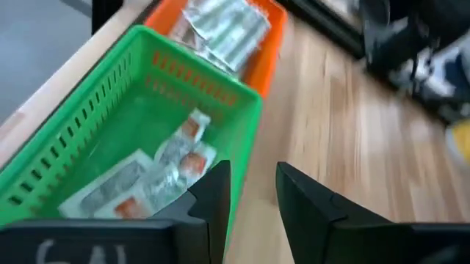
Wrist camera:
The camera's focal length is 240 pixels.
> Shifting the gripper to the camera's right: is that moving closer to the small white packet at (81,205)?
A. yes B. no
B
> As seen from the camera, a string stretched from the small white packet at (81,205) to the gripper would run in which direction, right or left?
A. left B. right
B
